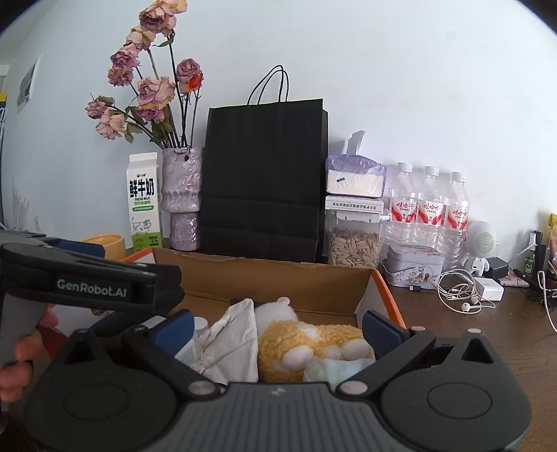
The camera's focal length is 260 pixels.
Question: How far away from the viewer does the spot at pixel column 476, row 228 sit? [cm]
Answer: 43.8cm

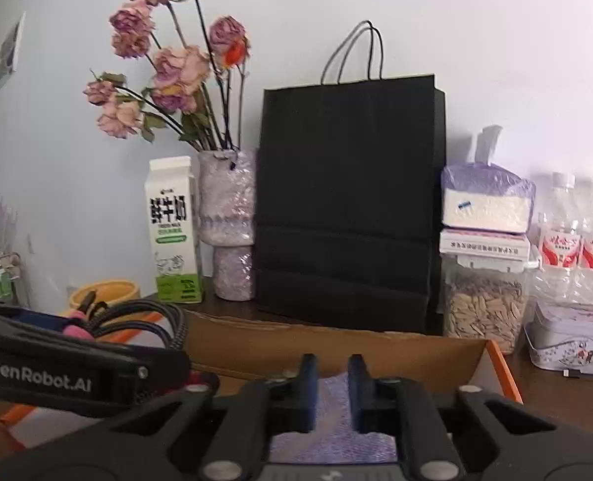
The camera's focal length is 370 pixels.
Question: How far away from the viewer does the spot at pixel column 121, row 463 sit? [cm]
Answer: 5.1cm

